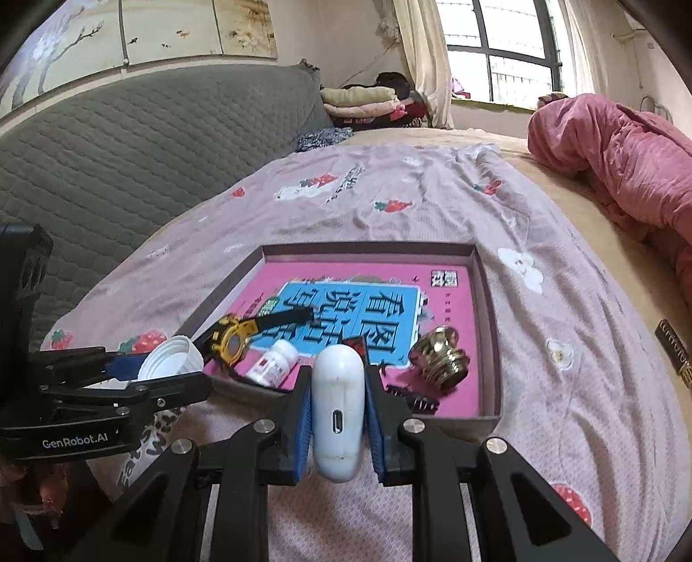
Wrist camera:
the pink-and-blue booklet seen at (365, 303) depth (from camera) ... 28.8 cm
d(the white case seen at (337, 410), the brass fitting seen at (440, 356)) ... 10.9 cm
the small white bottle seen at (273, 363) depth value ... 20.5 cm
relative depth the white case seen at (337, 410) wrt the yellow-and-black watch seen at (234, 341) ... -14.9 cm
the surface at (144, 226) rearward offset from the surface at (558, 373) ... 43.3 cm
